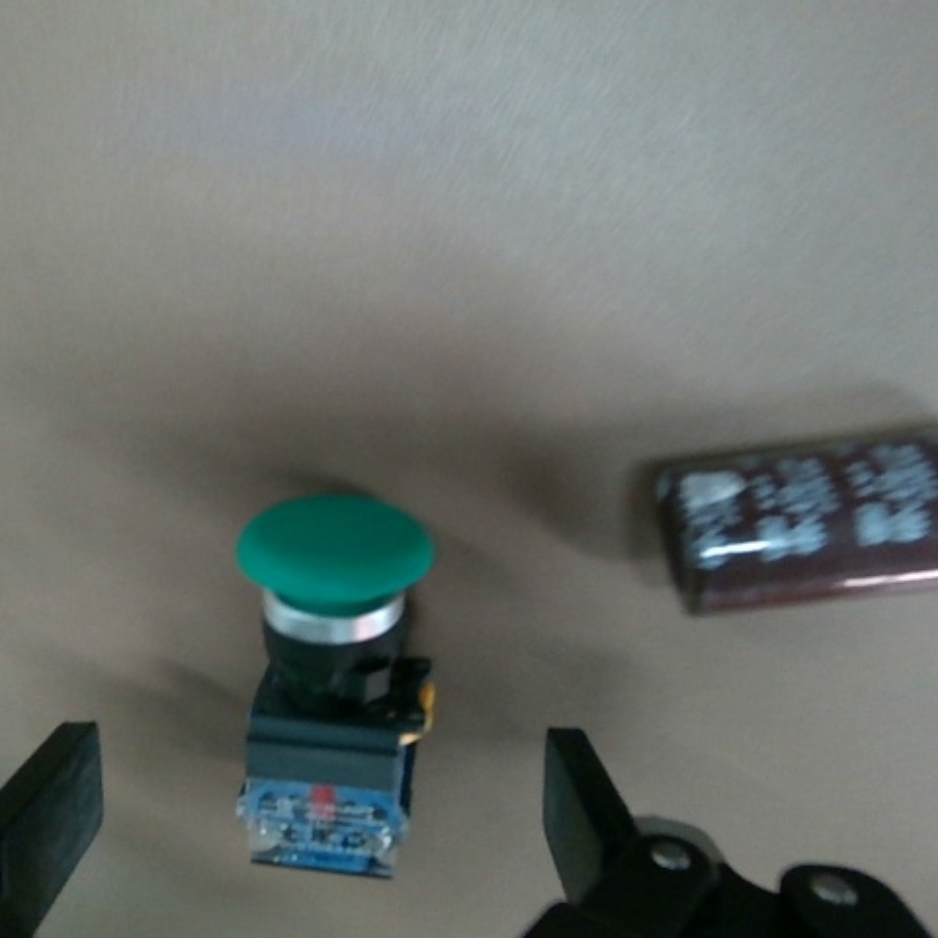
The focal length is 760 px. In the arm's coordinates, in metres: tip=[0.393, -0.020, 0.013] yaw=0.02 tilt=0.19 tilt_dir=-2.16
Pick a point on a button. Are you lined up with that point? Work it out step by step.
Button: at (335, 675)
Spot straight below the gripper: (330, 747)
Offset right in the image ≈ 0.003 m
Offset up in the image ≈ 0.023 m
Image right, in the arm's axes = (cos(yaw), sin(yaw)) = (cos(0.02), sin(0.02)) = (1.000, 0.020)
Image up, in the arm's axes = (-sin(yaw), cos(yaw)) = (-0.020, 1.000)
Move = offset right × image right + offset up × image up = 0.003 × (1.000, 0.020) + 0.023 × (-0.020, 1.000) = (0.003, 0.023) m
Goal = tip + move = (0.393, -0.020) + (0.003, 0.023) = (0.396, 0.003) m
Length of the move = √(0.003² + 0.023²) = 0.023 m
Lined up (within 0.02 m)? 0.023 ≥ 0.02, so no
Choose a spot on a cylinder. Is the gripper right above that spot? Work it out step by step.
Cylinder: at (835, 520)
Spot straight below the gripper: (330, 747)
Offset right in the image ≈ 0.090 m
Offset up in the image ≈ 0.058 m
Image right, in the arm's axes = (cos(yaw), sin(yaw)) = (cos(0.02), sin(0.02)) = (1.000, 0.020)
Image up, in the arm's axes = (-sin(yaw), cos(yaw)) = (-0.020, 1.000)
Move = offset right × image right + offset up × image up = 0.090 × (1.000, 0.020) + 0.058 × (-0.020, 1.000) = (0.089, 0.060) m
Goal = tip + move = (0.393, -0.020) + (0.089, 0.060) = (0.482, 0.040) m
Length of the move = √(0.089² + 0.060²) = 0.107 m
Lined up (within 0.02 m)? 0.107 ≥ 0.02, so no
